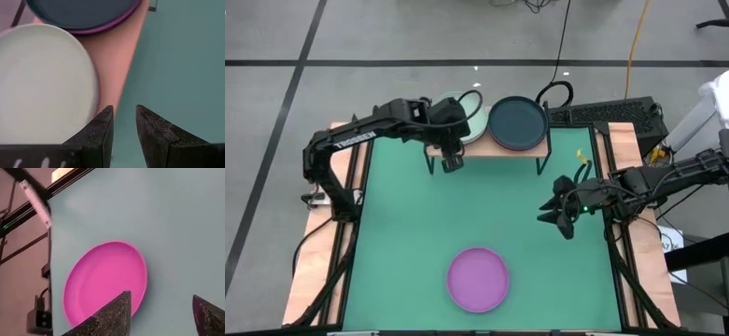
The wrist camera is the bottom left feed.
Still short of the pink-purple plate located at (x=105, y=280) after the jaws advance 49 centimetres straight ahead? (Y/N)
N.
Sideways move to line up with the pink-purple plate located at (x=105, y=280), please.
Close to 8.4 centimetres to the left.
